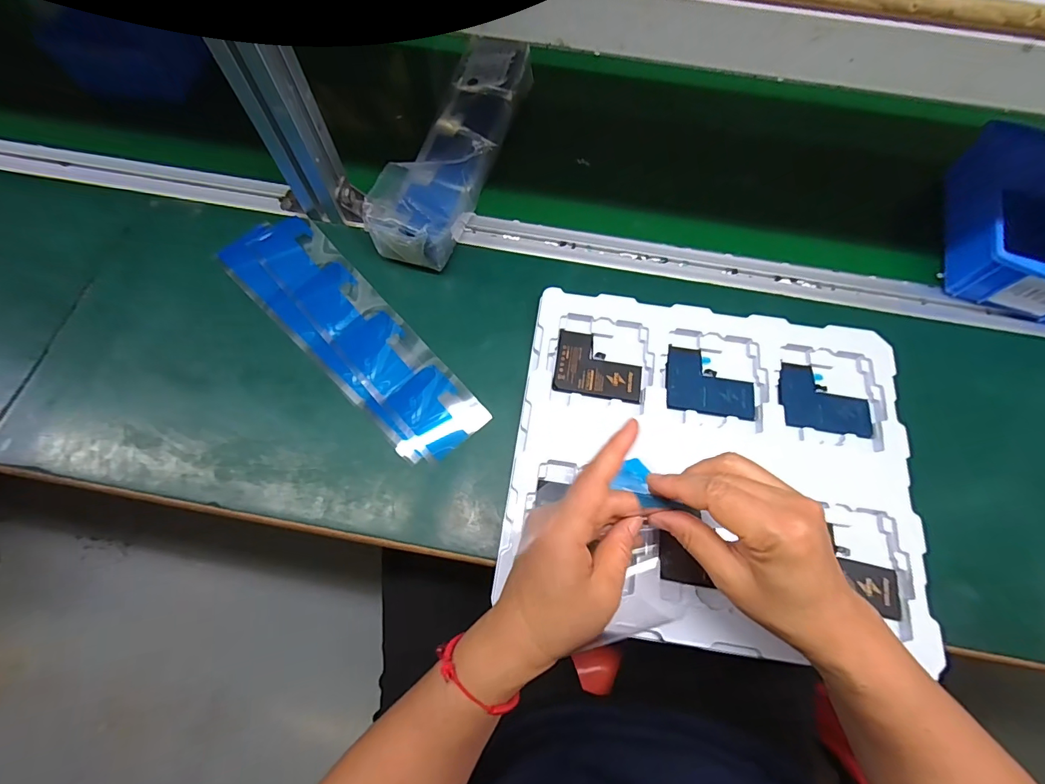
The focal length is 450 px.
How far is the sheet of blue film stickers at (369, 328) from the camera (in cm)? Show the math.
Opposite edges: (252, 229), (458, 445)
True size ≈ 28.1 cm
Size in pixels = √((458 − 252)² + (445 − 229)²) = 298 px
Depth = focal length × true size ÷ size in pixels = 450 × 28.1 ÷ 298 = 42.4 cm
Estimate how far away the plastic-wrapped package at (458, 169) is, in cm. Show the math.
Opposite edges: (505, 41), (390, 260)
True size ≈ 26.1 cm
Size in pixels = √((505 − 390)² + (260 − 41)²) = 247 px
Depth = focal length × true size ÷ size in pixels = 450 × 26.1 ÷ 247 = 47.6 cm
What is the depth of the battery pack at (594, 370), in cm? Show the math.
Opposite edges: (555, 359), (641, 374)
True size ≈ 7.8 cm
Size in pixels = √((641 − 555)² + (374 − 359)²) = 87 px
Depth = focal length × true size ÷ size in pixels = 450 × 7.8 ÷ 87 = 40.3 cm
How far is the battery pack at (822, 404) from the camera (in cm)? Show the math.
Opposite edges: (778, 393), (870, 408)
True size ≈ 8.2 cm
Size in pixels = √((870 − 778)² + (408 − 393)²) = 93 px
Depth = focal length × true size ÷ size in pixels = 450 × 8.2 ÷ 93 = 39.7 cm
